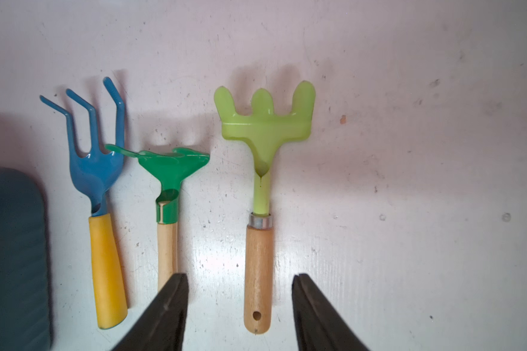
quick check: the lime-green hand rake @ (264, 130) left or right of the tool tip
right
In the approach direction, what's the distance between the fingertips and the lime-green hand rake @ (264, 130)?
approximately 3.8 inches
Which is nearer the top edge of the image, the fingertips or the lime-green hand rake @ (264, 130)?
the lime-green hand rake @ (264, 130)
